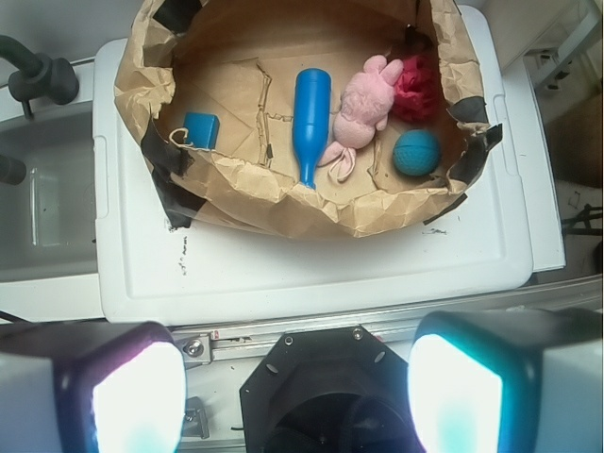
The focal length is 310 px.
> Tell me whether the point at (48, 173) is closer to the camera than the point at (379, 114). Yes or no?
No.
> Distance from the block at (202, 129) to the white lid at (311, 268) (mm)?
~166 mm.
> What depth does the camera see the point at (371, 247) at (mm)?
~292 mm.
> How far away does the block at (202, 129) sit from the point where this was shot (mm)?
~289 mm.
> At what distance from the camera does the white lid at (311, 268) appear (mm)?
~293 mm.
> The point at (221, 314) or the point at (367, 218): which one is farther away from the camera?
The point at (221, 314).
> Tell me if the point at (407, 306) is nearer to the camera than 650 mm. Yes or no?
Yes.
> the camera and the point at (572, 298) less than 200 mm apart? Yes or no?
No.
